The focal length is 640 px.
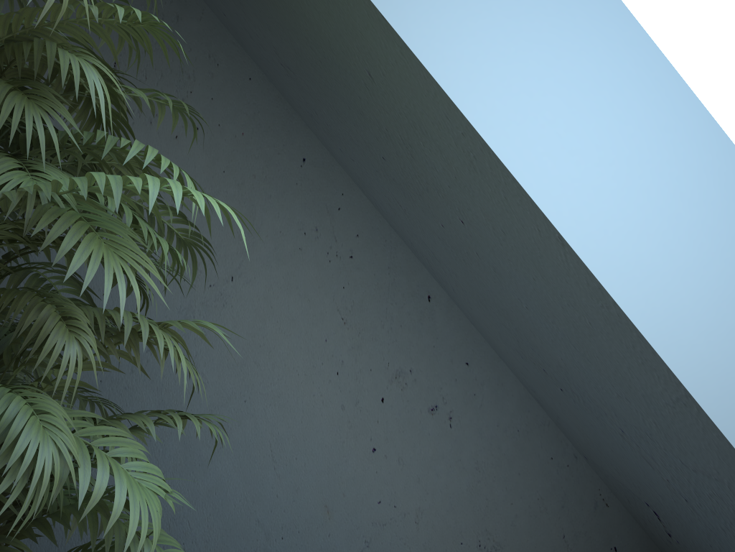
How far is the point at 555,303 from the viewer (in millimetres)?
1292

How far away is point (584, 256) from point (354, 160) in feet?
3.24

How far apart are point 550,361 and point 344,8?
1009mm

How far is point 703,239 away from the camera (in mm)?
1055

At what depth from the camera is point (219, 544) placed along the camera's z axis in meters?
2.04

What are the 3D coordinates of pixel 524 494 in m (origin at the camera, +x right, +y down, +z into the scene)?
(0.53, 0.74, 2.16)

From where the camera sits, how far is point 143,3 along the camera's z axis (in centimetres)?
205

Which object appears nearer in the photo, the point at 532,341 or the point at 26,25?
the point at 26,25

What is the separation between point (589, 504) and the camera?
7.17 ft

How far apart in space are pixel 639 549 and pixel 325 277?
1.43 m

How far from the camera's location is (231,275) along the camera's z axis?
2064 mm

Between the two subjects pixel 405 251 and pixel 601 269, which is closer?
pixel 601 269

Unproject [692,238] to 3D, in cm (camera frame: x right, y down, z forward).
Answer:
(54, -6, 105)

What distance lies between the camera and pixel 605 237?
104cm

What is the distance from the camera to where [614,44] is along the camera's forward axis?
105 centimetres

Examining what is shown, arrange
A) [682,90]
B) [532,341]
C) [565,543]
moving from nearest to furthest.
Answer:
[682,90] → [532,341] → [565,543]

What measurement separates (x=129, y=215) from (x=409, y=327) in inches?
49.9

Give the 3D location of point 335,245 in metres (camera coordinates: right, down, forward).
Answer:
(-0.11, -0.10, 2.11)

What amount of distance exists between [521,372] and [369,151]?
2.91 ft

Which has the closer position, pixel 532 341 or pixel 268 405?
pixel 532 341

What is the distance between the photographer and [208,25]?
208 centimetres

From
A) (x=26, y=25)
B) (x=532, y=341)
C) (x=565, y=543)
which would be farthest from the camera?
(x=565, y=543)

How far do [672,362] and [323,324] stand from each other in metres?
1.23
